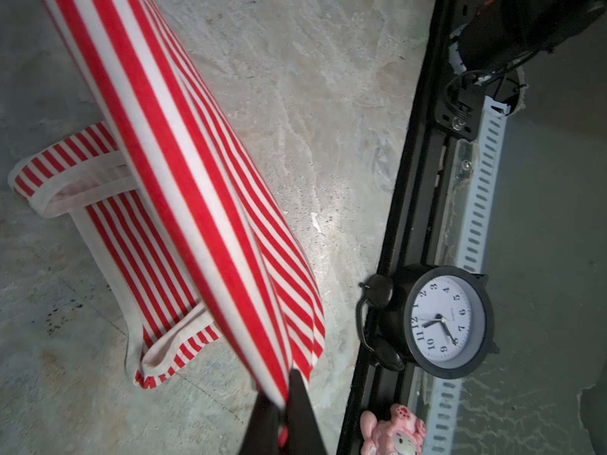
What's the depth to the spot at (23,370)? 18.2 cm.
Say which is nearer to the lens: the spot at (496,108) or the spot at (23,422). The spot at (23,422).
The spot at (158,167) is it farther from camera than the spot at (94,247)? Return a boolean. False
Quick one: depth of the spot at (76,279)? 20.0 cm.
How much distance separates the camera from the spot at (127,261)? 21.2 cm.
